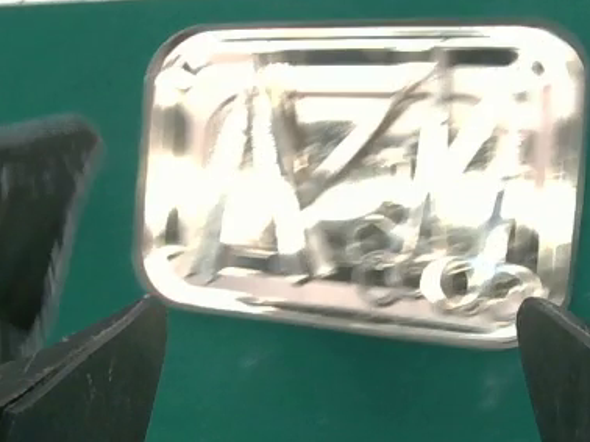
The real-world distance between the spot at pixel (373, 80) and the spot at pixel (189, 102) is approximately 118 mm.
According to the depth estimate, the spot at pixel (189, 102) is 387 mm from the camera.
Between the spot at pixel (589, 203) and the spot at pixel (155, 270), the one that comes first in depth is the spot at pixel (589, 203).
